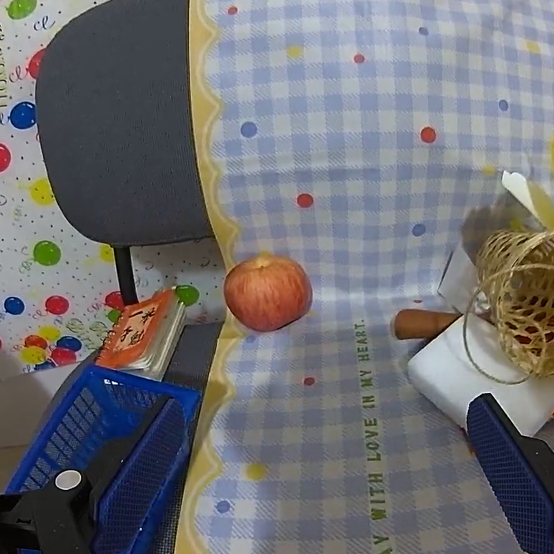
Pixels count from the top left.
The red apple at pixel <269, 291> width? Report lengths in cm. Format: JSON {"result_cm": 8.1}
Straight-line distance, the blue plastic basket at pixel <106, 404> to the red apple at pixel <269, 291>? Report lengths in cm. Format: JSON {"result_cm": 17.4}
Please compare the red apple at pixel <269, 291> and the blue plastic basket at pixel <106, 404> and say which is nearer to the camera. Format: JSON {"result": "blue plastic basket"}
